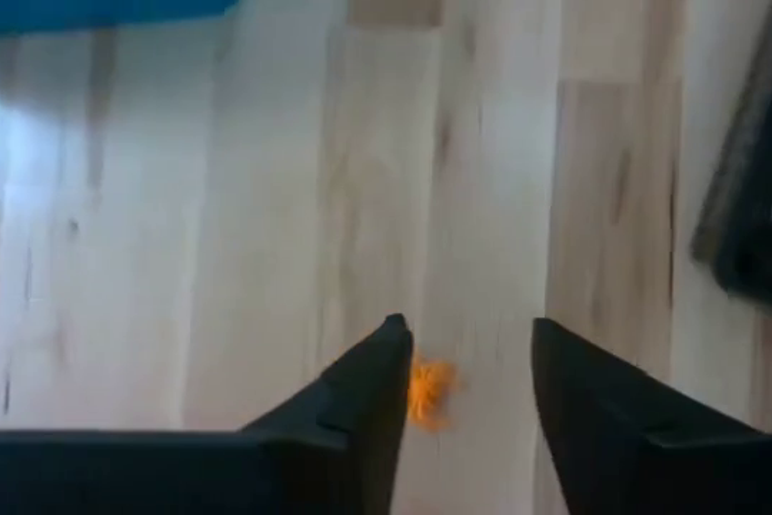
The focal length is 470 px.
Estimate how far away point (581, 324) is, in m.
0.163
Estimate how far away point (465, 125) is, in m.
0.171
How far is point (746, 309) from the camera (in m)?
0.158
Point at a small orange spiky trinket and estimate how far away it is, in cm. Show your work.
Pixel: (432, 372)
Edge pixels: (421, 426), (435, 362)
Apparent size = √((435 - 421)² + (426 - 362)²) = 66 px
Real size ≈ 2.4 cm
Distance = focal length × real size / apparent size = 470 × 2.4 / 66 = 17.1 cm
